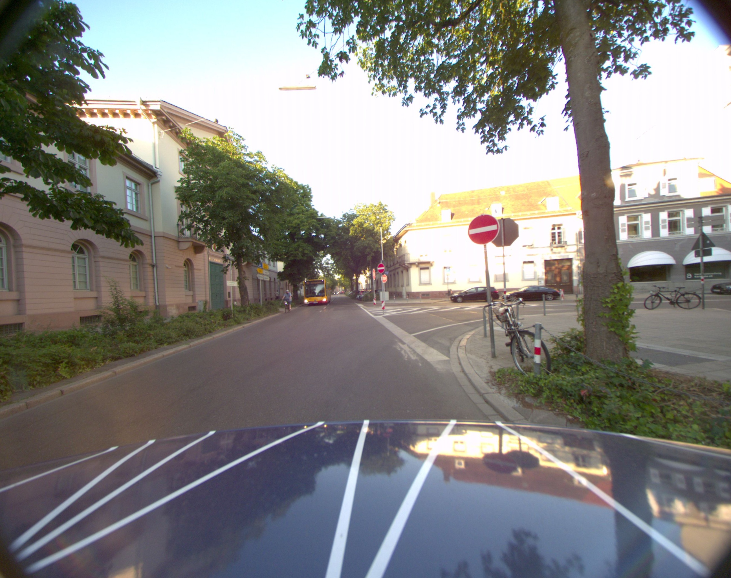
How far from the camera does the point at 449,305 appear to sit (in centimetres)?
2213

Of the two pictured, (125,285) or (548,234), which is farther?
(548,234)

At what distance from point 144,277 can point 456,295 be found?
79.3 feet

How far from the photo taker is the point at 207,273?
856 inches

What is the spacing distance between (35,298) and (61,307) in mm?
1017

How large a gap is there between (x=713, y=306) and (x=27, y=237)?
31.7m

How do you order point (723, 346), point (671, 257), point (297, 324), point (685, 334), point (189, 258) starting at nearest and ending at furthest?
point (723, 346) < point (685, 334) < point (297, 324) < point (189, 258) < point (671, 257)

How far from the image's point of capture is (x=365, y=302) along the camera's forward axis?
31934 mm

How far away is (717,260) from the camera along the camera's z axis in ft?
71.3

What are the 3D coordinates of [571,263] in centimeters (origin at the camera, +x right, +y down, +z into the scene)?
(2088, -290, 2622)

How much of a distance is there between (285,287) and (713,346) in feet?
179

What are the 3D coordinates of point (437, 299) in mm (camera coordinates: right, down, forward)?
(7964, 872, 28872)

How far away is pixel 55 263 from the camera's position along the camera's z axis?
35.2 ft

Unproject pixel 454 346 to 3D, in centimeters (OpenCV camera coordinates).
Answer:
(235, 148, 692)

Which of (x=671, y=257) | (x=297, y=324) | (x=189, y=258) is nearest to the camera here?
(x=297, y=324)

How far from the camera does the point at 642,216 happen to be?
2425cm

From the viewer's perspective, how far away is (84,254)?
1237 cm

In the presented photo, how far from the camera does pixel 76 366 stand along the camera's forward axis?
5378 millimetres

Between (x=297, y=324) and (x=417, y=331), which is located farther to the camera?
(x=297, y=324)

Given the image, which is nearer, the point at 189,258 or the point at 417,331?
the point at 417,331

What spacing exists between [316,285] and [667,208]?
113 feet

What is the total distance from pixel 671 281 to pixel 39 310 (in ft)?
142

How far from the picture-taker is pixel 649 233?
2406 cm
